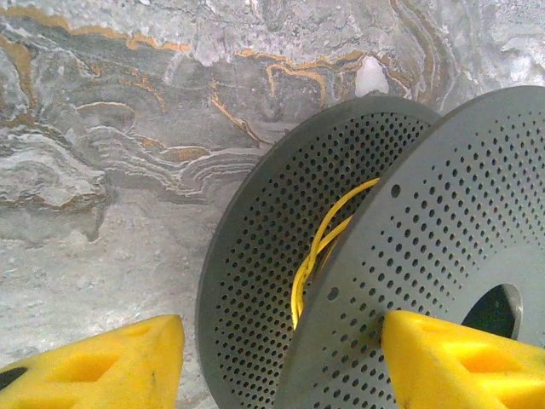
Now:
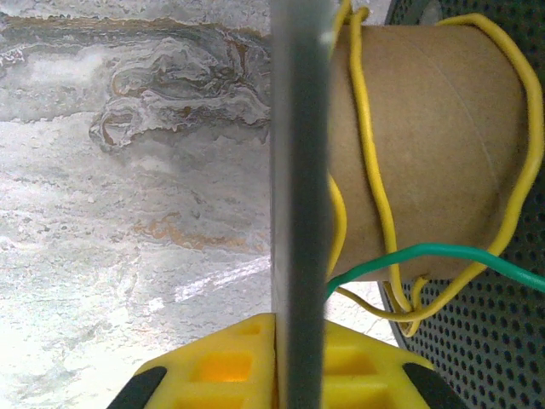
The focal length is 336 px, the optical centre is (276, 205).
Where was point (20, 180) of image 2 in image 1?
out of view
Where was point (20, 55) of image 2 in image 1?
out of view
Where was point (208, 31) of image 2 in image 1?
out of view
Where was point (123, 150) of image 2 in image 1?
out of view
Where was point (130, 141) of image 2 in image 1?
out of view
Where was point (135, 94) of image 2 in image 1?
out of view
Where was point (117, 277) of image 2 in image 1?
out of view
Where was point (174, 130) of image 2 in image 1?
out of view
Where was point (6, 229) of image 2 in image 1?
out of view
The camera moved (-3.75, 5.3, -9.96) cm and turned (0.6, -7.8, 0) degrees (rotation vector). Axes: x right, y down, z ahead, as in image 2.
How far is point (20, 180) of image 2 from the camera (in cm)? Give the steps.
In image 1: out of view, so can't triangulate
Estimated depth ≈ 17.3 cm
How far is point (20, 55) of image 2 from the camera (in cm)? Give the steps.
In image 1: out of view, so can't triangulate
Estimated depth ≈ 16.2 cm
